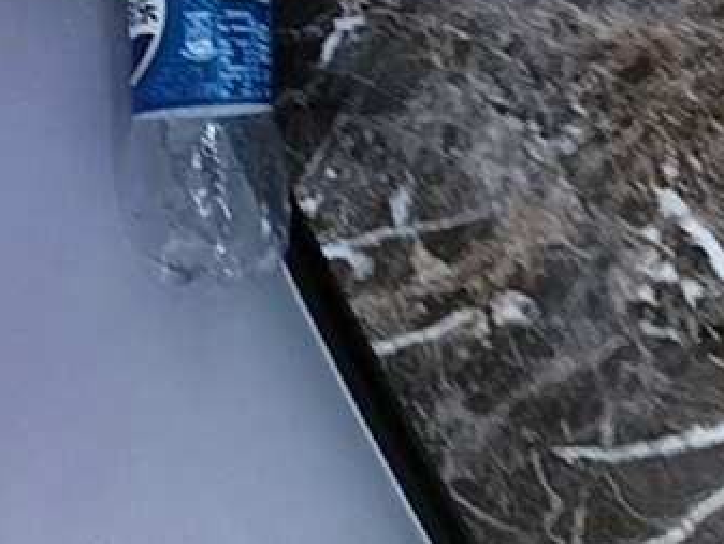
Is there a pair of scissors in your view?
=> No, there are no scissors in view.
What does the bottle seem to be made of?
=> Clear plastic
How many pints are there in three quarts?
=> There are six pints in three quarts.
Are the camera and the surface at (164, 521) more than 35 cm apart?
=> No.
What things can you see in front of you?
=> I can see a clear bottle with a blue label, a plain pale grey surface, a dark edge, and a brown marbled surface with white veins.
